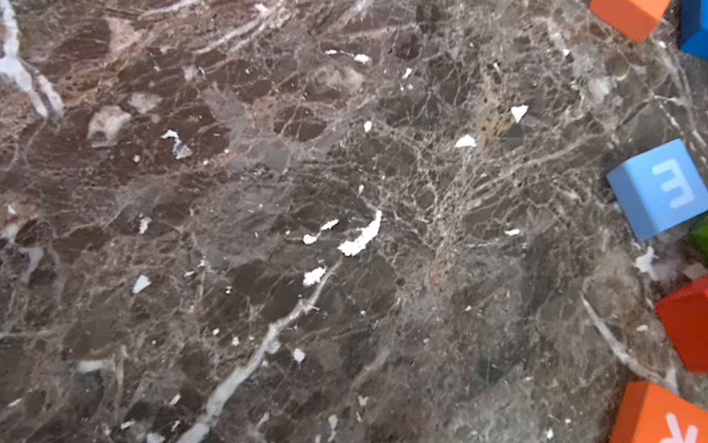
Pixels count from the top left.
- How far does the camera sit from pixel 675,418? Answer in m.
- 0.148 meters
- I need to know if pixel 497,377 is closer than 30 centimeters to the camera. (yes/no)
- yes
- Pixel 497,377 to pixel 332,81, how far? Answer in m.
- 0.128 meters
